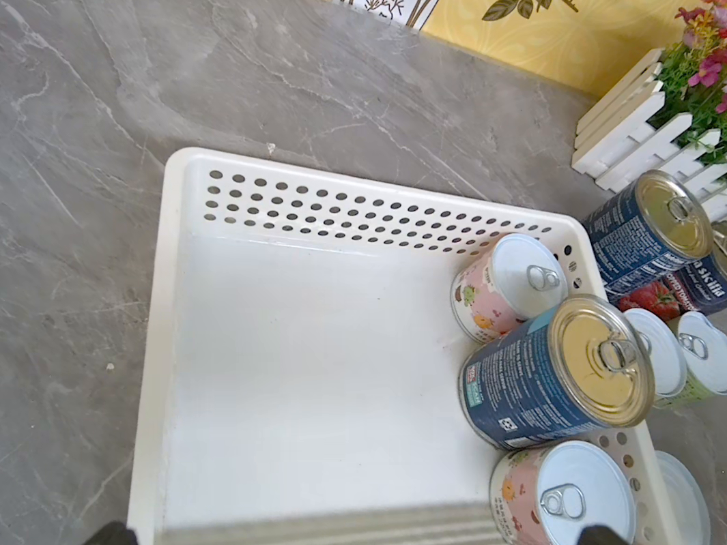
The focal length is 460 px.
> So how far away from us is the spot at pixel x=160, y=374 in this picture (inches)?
8.9 inches from the camera.
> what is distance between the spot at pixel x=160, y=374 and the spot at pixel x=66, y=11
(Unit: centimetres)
34.5 centimetres
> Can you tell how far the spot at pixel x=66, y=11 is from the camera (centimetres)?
It's roughly 39.5 centimetres from the lens.
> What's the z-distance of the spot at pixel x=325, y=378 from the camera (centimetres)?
About 34.6 centimetres.
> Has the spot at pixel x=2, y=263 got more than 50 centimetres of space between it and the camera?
No.
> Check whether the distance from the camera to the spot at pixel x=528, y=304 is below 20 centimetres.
No.
